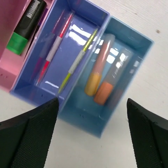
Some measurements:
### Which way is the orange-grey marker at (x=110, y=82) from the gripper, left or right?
right

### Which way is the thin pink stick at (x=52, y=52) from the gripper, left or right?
left

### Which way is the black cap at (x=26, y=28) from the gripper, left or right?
left

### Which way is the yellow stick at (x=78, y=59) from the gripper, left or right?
left

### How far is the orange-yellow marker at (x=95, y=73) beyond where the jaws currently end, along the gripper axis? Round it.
approximately 0.10 metres

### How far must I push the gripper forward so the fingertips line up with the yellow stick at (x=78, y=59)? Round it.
approximately 0.12 metres

